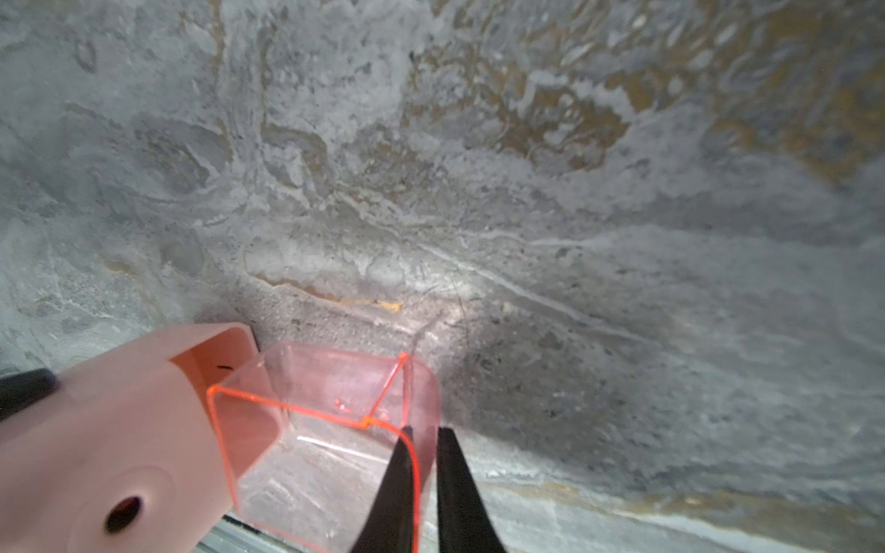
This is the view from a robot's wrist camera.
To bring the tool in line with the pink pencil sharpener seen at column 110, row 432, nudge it left.
